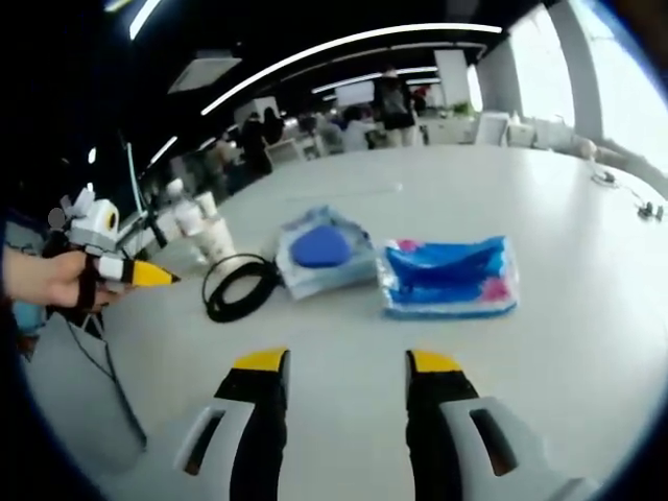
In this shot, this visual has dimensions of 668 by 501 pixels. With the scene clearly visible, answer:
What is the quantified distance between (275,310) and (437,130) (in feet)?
10.22

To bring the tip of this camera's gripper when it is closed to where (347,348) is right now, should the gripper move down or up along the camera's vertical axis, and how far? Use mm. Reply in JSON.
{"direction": "down", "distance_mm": 24}

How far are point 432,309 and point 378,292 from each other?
6.1 centimetres

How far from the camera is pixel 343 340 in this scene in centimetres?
18.6

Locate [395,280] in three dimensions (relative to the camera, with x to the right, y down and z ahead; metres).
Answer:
(0.048, 0.024, 0.207)

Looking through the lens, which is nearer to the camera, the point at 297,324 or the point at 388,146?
the point at 297,324

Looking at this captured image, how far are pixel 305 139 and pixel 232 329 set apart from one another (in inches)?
143.89

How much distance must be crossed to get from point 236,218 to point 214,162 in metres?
4.09

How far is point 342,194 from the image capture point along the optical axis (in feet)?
1.65

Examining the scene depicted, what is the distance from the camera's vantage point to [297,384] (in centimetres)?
15.7

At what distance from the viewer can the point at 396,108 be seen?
2.08 m

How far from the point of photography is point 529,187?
1.142 feet

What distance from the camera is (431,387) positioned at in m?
0.07

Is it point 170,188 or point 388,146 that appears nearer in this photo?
point 170,188

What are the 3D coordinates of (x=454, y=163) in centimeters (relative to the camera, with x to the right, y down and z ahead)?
(32.8, -27.5, 56.1)

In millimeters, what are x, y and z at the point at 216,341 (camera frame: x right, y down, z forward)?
(-148, 100, 211)

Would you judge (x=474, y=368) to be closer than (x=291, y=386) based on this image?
Yes

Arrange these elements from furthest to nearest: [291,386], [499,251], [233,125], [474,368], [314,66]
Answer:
[233,125], [314,66], [499,251], [291,386], [474,368]

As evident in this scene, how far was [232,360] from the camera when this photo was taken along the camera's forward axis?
7.34 inches

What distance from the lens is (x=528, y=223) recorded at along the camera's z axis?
0.819 ft

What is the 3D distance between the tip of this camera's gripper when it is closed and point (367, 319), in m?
0.07

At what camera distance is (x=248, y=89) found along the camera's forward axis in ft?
10.91

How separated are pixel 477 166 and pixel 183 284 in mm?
769

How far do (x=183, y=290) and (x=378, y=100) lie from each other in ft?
8.86

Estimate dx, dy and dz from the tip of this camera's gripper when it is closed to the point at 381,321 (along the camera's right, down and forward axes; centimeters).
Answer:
(2.2, 0.5, 6.6)

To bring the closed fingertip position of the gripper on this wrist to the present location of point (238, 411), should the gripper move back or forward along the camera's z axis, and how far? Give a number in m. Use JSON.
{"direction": "back", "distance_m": 0.078}

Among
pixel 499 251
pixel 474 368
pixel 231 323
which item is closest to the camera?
pixel 474 368
